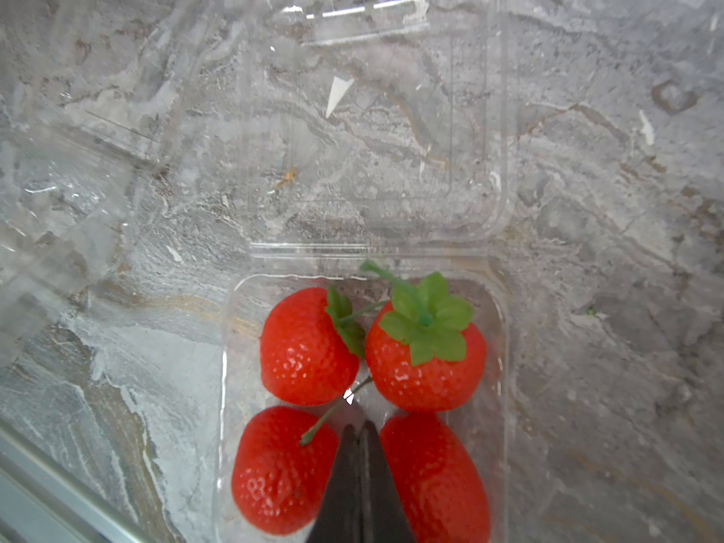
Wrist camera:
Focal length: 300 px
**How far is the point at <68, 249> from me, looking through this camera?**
0.176 m

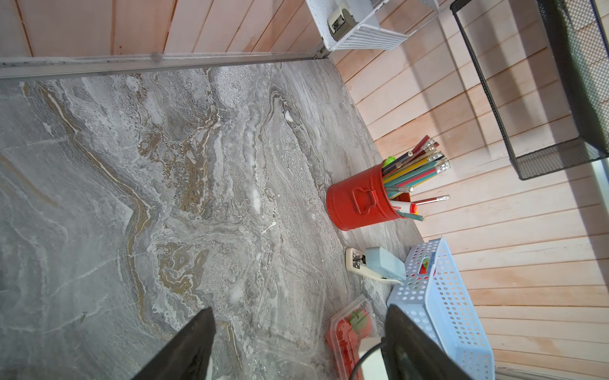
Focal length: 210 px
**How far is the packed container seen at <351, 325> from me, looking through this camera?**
0.304 m

